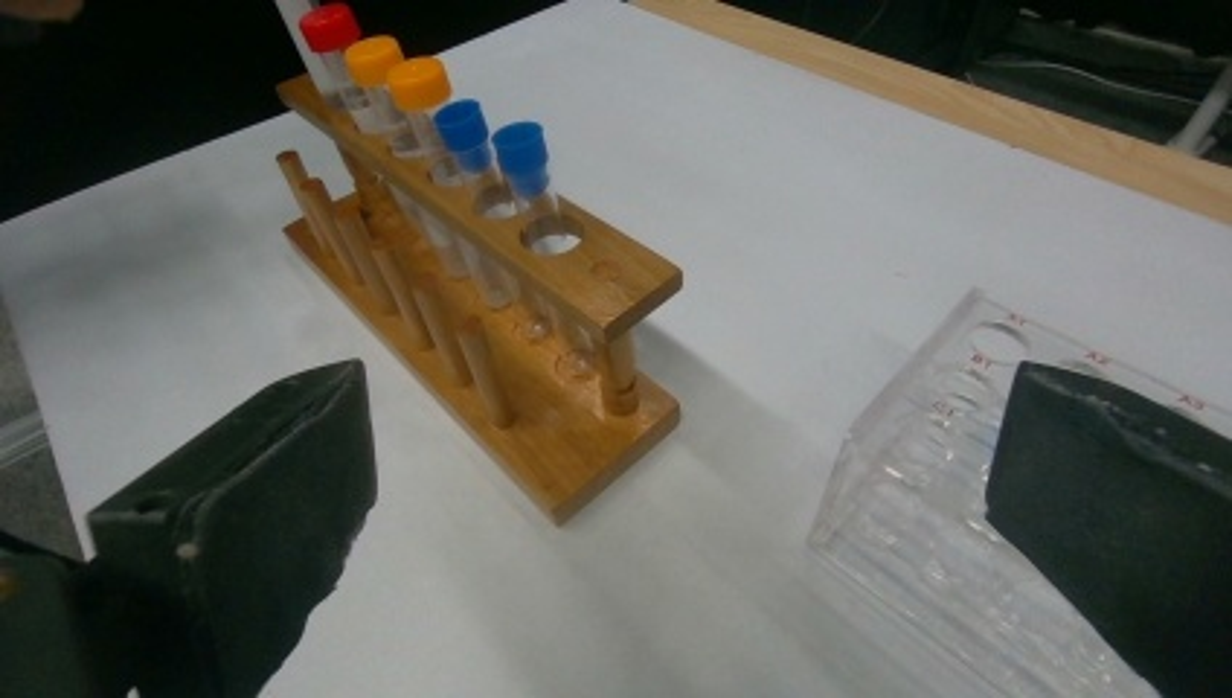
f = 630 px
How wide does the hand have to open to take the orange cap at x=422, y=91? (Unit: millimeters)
21 mm

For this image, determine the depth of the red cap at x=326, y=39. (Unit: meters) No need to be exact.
0.25 m

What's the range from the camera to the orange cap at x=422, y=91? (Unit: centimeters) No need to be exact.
22 cm

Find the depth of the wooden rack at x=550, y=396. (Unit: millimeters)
261 mm

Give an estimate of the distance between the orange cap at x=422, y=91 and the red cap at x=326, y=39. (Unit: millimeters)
64 mm

